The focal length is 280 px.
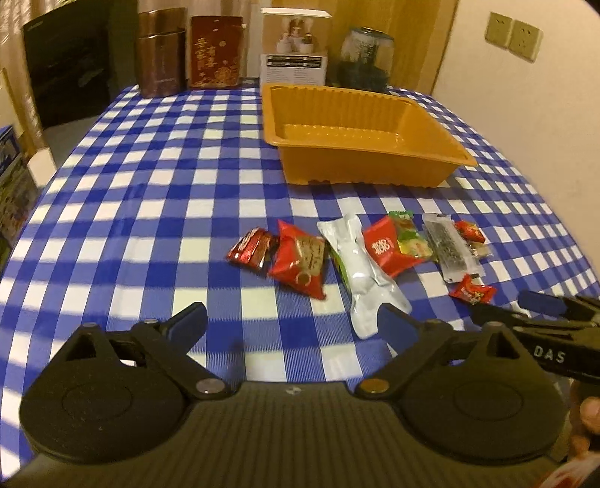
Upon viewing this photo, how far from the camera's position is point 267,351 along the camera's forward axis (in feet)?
0.618

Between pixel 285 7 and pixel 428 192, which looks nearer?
pixel 428 192

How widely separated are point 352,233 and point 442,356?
179mm

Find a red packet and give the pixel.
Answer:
[300, 258]

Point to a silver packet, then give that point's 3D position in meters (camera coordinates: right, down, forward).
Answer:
[362, 270], at (0.056, 0.027, 0.221)

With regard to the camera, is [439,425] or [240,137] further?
[240,137]

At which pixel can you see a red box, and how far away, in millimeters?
(215,52), 459 millimeters

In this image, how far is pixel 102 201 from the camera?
26.8cm

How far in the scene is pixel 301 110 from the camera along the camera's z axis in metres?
0.421

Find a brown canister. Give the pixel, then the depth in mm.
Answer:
[161, 56], 422 mm

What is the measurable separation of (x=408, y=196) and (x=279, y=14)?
15.98 inches

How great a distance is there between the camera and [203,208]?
28.1 centimetres

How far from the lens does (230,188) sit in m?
0.308

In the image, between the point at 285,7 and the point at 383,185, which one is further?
the point at 285,7

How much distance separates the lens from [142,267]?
0.722ft

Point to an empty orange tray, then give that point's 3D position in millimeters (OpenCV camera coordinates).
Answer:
[368, 171], at (89, -78, 318)

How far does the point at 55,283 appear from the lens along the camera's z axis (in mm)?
189

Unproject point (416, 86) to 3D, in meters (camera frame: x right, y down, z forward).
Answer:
(0.366, -0.449, 0.687)

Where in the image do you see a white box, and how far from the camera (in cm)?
[294, 49], 45.8 cm

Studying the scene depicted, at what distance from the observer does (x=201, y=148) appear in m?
0.359

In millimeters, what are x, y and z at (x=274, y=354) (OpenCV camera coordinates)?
(-13, 83, 188)

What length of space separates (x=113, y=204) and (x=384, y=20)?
721 mm

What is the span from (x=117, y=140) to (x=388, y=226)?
405 millimetres
